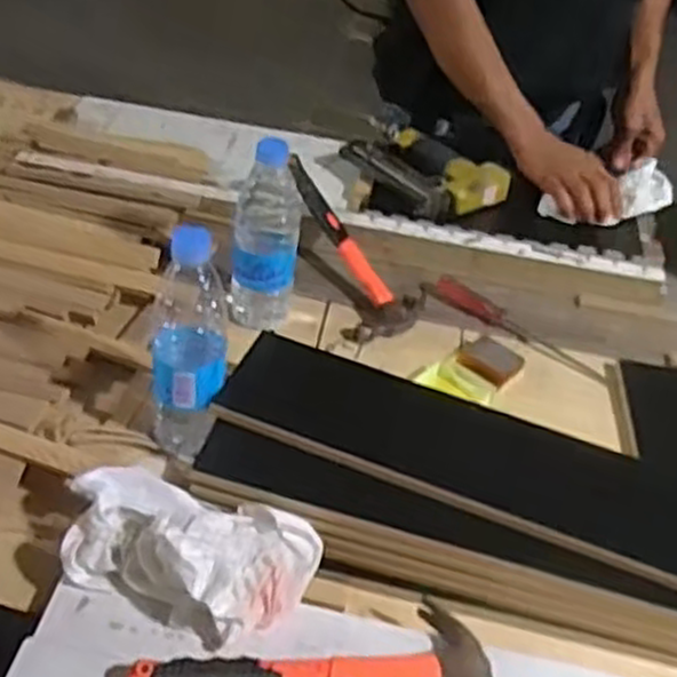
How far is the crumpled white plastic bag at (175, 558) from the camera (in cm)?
65.6
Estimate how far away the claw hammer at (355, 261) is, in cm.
100.0
